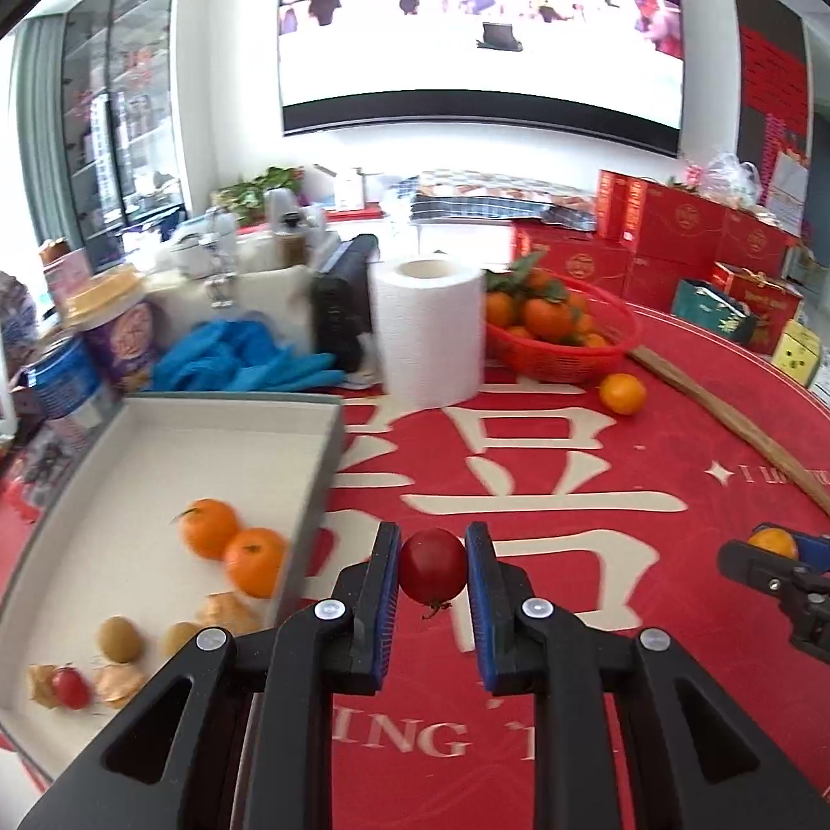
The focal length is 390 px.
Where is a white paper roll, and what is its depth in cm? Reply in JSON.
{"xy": [428, 301], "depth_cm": 24.0}
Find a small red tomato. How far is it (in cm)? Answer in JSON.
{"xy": [431, 560], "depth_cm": 10.8}
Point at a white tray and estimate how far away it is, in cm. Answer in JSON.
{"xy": [105, 551], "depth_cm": 19.0}
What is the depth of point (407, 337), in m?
0.26
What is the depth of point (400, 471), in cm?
25.3
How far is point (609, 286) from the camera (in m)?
1.32
